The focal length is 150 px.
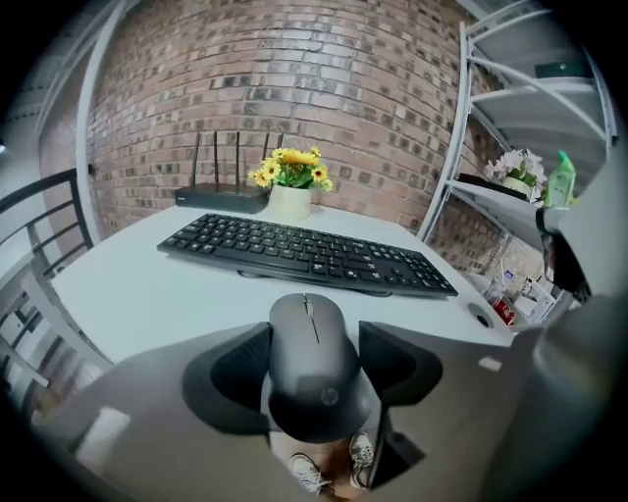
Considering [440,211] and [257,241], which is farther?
[440,211]

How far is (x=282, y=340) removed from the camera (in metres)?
0.075

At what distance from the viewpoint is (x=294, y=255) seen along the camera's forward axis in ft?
0.595

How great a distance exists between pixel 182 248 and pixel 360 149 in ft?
1.979

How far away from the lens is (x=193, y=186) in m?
0.359

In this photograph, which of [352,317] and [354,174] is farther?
[354,174]

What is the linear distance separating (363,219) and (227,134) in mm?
626

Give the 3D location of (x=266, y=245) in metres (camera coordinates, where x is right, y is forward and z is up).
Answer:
(-0.061, 0.186, 0.006)

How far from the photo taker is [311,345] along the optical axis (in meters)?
0.069

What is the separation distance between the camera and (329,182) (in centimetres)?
40.1

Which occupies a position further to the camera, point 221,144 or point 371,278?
point 221,144

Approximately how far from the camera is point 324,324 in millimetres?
81

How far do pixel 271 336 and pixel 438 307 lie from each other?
0.235 meters

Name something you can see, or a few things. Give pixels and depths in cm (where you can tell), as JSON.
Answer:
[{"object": "keyboard", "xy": [304, 253], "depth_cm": 18.5}, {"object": "dark grey mouse", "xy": [310, 353], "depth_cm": 6.6}, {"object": "white table", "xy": [128, 283]}]

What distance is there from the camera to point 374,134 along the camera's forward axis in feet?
1.467

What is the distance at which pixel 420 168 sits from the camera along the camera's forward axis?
1.627 ft

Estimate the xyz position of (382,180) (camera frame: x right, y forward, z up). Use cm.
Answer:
(27.7, 53.2, 28.0)

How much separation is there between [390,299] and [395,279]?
0.090 feet
